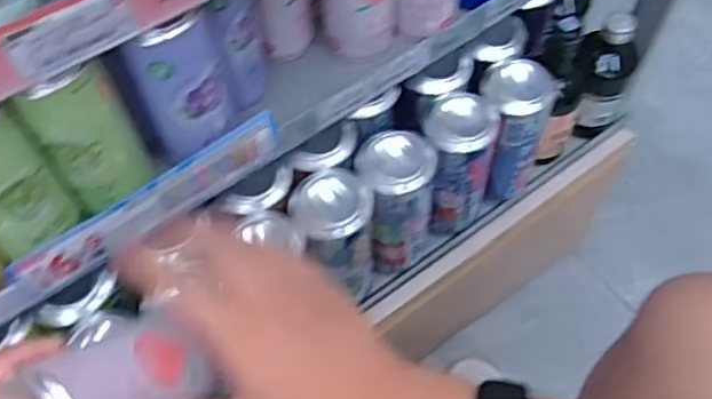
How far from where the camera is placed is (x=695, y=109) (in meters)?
1.28

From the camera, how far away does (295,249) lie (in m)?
0.56

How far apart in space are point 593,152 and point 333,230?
1.291ft

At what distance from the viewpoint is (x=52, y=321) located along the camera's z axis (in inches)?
21.41

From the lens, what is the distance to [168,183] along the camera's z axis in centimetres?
50.2

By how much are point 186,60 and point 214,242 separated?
127 mm

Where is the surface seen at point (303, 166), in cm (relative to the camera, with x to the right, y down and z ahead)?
(-4.4, -2.8, 60.0)

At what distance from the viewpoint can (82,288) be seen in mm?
526

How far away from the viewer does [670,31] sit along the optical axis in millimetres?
1317

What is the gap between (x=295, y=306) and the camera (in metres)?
0.36

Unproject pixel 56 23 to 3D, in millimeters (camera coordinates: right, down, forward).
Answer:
(-147, -87, 355)

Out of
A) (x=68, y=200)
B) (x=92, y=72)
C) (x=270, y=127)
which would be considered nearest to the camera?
(x=92, y=72)

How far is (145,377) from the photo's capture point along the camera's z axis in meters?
0.36

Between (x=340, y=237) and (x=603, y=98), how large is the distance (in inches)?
14.54

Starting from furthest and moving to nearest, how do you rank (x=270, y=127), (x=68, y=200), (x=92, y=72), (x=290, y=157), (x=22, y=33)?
(x=290, y=157), (x=270, y=127), (x=68, y=200), (x=92, y=72), (x=22, y=33)

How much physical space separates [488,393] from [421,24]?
1.141 ft

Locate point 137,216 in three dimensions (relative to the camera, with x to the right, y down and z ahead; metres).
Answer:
(-0.153, 0.012, 0.504)

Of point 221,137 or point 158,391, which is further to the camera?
point 221,137

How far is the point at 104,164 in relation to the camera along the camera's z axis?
476 millimetres

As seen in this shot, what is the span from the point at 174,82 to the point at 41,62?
0.317 feet

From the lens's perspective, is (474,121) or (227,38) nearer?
(227,38)

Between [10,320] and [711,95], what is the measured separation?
120.8cm

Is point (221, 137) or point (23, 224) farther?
point (221, 137)
